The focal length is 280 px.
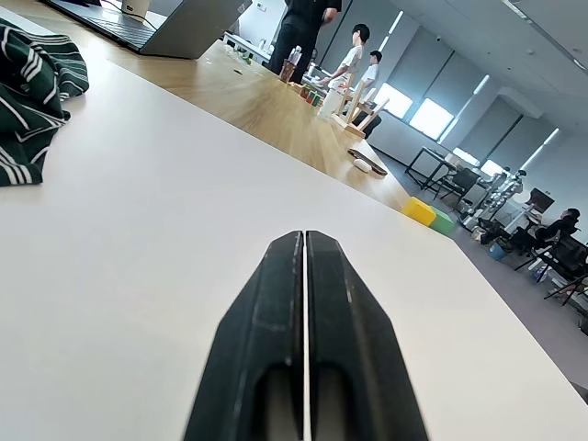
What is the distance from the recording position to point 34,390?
108 mm

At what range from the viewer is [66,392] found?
112mm

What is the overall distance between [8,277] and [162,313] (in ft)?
0.23

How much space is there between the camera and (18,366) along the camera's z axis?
0.363ft

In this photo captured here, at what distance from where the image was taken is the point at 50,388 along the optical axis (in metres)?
0.11

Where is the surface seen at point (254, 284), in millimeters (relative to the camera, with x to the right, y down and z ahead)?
(-11, 13, 68)

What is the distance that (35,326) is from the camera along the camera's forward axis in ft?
0.41

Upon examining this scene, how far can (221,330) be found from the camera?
6.5 centimetres

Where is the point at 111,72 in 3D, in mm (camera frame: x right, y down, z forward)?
(-264, -227, 395)

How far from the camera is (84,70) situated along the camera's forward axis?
0.31 m

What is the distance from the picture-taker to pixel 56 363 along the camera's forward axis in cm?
11.8

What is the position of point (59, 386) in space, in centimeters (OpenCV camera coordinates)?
(-9.7, 6.3, 11.2)

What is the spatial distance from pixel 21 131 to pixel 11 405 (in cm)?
18.8

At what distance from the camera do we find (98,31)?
0.53m

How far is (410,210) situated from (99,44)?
26.89 inches
